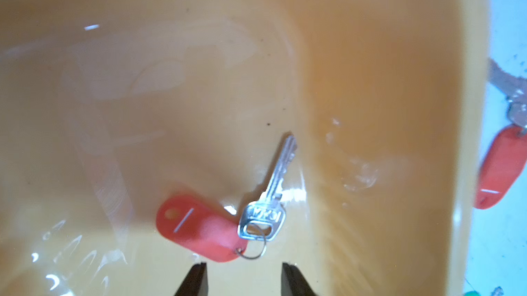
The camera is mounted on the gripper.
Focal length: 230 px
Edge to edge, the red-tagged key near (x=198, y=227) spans 2.3cm.
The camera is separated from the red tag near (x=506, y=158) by 13.4cm.
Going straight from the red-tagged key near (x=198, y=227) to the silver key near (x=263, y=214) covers 3.3cm.
